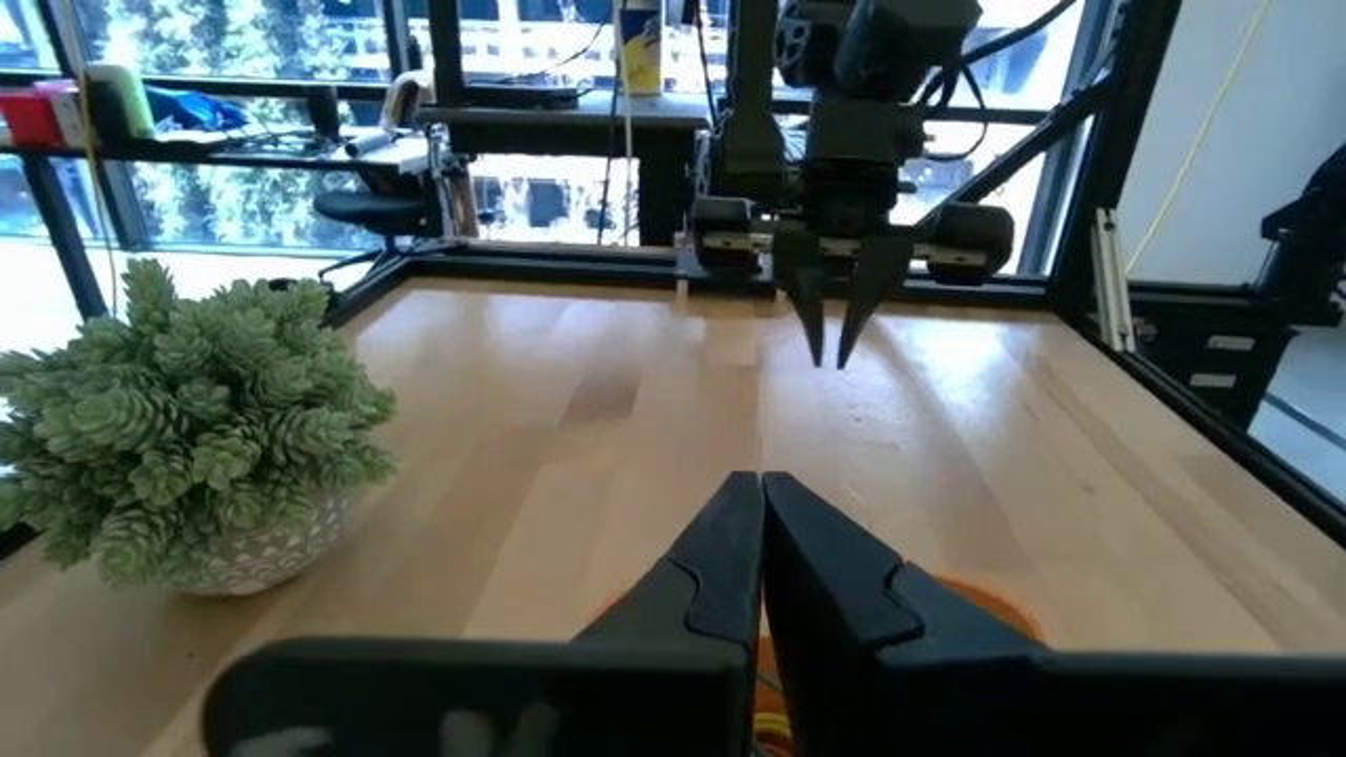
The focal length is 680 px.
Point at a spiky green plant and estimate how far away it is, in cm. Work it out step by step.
Location: (190, 423)
Endpoints: (196, 301), (196, 575)
Size in the image = 575 − 301 = 274 px
True size ≈ 11.0 cm
Distance from the camera = focal length × true size ÷ size in the image = 680 × 11.0 ÷ 274 = 27.3 cm
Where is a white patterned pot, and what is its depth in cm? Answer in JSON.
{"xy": [259, 558], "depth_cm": 29.5}
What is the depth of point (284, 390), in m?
0.27
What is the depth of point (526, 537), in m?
0.36
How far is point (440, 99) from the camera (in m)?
1.08
